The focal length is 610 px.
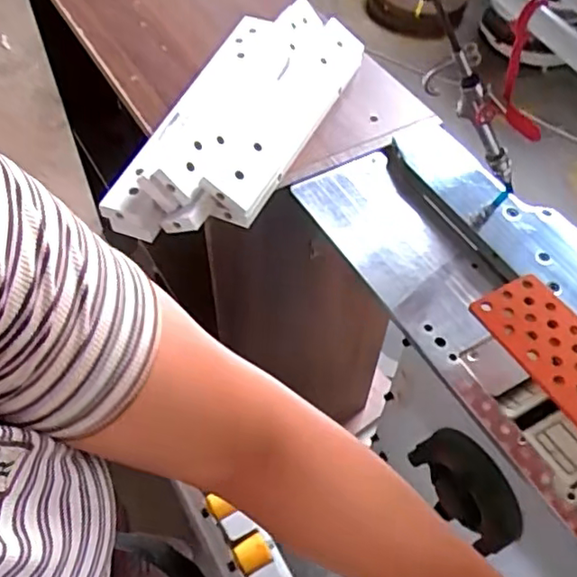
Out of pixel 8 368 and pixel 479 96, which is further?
pixel 479 96

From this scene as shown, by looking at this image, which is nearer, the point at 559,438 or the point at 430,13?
the point at 559,438

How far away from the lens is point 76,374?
0.272 meters

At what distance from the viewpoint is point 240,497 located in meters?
0.380

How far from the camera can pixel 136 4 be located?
3.260ft

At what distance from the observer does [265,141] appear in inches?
28.22

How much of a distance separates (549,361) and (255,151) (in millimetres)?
387

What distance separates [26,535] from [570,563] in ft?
1.711

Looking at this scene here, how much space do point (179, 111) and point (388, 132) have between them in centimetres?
26.7

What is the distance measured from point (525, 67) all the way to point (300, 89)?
168.2cm

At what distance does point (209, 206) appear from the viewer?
68.8 cm

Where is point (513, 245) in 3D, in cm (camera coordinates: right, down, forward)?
(24.9, -4.7, 67.7)

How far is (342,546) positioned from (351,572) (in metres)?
0.027

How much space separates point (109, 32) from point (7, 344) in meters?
0.879

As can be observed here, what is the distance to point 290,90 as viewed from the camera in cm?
81.4

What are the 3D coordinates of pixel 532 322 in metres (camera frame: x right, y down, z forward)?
(0.216, 0.030, 0.541)

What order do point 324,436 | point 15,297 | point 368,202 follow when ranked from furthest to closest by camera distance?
point 368,202, point 324,436, point 15,297

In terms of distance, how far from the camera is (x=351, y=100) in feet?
2.792

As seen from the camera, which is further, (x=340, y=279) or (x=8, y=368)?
(x=340, y=279)

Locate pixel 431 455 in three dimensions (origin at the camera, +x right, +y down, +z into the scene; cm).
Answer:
(15.7, 18.3, 66.6)

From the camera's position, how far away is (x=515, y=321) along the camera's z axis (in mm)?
547

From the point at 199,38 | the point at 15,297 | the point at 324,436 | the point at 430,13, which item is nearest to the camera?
the point at 15,297

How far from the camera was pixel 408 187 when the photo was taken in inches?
29.55
